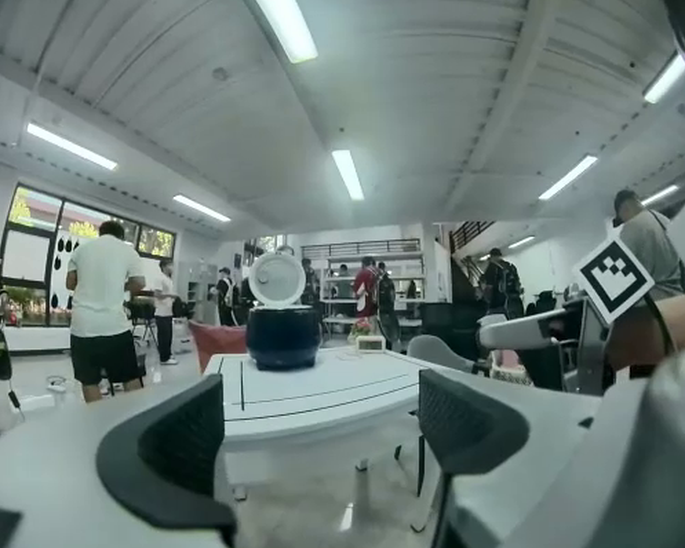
Estimate the camera's range to the spot at (x=382, y=225). Reply in plain English.
=> 14.2 feet or so.
Estimate the camera's range to the spot at (x=280, y=168). Reply in plain English.
=> 8.9 feet or so.
Estimate the camera's range to the spot at (x=327, y=384). Reply in plain English.
=> 1.9 feet or so.
Estimate the camera's range to the spot at (x=415, y=220). Reply in plain English.
=> 13.7 feet or so.
